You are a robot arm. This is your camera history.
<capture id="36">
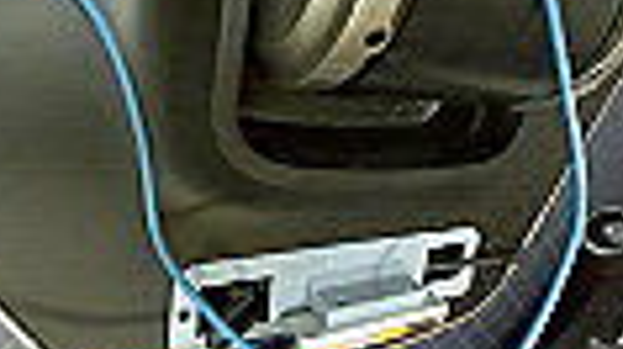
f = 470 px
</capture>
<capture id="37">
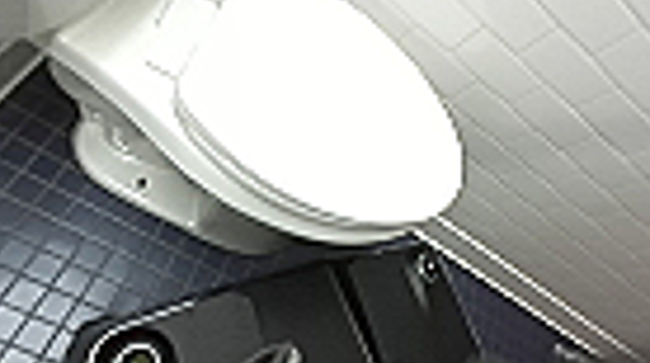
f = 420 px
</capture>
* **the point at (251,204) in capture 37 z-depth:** 50.1 centimetres
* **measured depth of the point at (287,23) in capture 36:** 17.1 centimetres
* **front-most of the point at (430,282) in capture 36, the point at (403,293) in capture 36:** the point at (403,293) in capture 36
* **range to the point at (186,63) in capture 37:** 53.6 centimetres
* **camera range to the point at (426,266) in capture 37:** 84.6 centimetres
